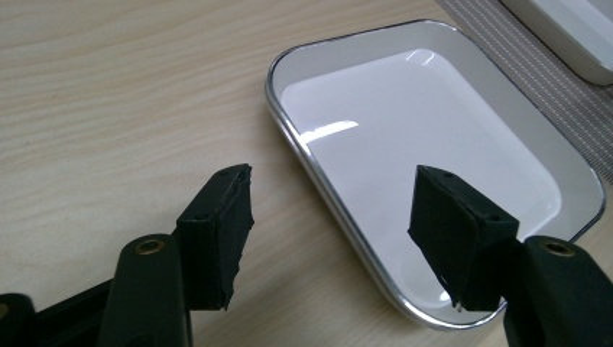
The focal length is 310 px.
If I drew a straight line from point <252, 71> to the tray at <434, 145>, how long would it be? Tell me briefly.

approx 0.116m

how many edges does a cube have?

twelve edges

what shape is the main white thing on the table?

it's a rectangle with rounded corners.

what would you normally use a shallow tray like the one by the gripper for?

it's normally used for holding or carrying food or small items.

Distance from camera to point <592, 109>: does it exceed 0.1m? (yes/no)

yes

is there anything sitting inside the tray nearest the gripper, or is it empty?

it looks empty, with just some light reflecting off it.

